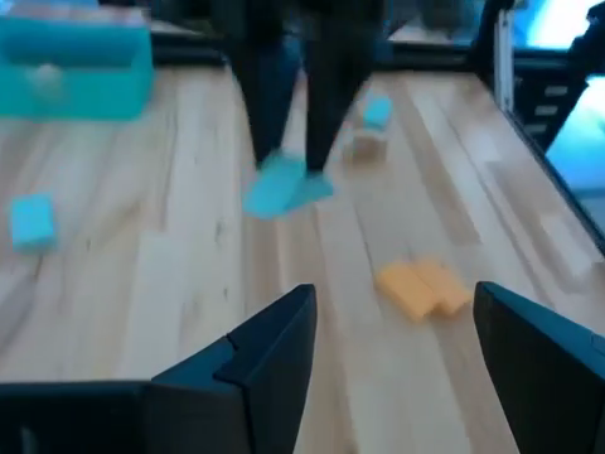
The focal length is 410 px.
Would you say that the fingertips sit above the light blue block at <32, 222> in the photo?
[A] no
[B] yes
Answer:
[A] no
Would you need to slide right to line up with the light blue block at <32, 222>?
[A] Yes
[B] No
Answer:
[B] No
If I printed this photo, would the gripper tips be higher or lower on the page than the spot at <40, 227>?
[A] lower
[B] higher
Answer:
[A] lower
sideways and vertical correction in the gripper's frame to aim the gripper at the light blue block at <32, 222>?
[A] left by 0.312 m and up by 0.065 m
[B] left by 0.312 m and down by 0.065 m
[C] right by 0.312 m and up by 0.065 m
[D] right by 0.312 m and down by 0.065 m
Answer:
[B] left by 0.312 m and down by 0.065 m
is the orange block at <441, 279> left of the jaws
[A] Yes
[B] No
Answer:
[B] No
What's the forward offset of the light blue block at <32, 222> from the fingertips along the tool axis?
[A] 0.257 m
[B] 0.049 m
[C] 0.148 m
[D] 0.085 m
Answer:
[A] 0.257 m
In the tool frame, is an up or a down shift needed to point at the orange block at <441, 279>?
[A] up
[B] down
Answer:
[B] down
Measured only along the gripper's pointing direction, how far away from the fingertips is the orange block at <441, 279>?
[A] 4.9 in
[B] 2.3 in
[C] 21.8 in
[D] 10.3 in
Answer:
[D] 10.3 in
